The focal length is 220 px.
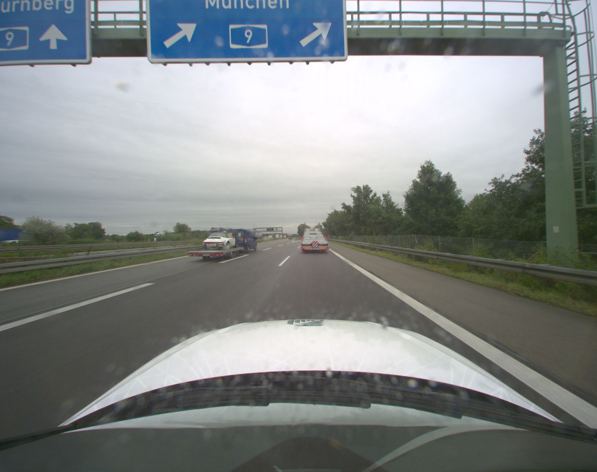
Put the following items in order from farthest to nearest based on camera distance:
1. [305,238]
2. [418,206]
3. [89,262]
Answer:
[418,206]
[305,238]
[89,262]

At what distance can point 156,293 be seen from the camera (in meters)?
5.96

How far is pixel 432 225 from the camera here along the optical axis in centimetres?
2834

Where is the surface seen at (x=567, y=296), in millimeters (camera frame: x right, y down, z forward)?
(5887, 1354, 4969)

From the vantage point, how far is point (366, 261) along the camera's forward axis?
41.8 feet

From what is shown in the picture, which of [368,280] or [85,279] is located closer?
[368,280]

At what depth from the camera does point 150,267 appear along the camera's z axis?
1095 cm

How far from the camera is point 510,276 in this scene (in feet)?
23.4

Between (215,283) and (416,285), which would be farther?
(215,283)

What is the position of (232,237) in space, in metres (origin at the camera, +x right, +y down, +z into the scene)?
(-6.05, 0.21, 19.40)

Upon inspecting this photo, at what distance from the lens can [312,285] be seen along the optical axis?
6.83 m

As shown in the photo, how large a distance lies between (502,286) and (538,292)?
2.94 feet

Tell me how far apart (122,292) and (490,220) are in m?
21.3

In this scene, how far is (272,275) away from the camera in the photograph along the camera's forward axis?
8.58 meters

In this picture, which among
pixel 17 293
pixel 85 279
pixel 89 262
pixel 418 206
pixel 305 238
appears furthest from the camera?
pixel 418 206

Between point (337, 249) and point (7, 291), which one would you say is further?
point (337, 249)

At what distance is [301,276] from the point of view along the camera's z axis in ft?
27.5

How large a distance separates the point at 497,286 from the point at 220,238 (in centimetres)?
1382

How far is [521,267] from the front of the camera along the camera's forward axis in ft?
20.2

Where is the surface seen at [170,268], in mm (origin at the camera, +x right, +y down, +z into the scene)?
(-6308, 1590, 10642)

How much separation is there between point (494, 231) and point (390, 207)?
2630 cm

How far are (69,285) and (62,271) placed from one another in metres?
2.87

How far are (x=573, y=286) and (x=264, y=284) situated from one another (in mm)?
7821
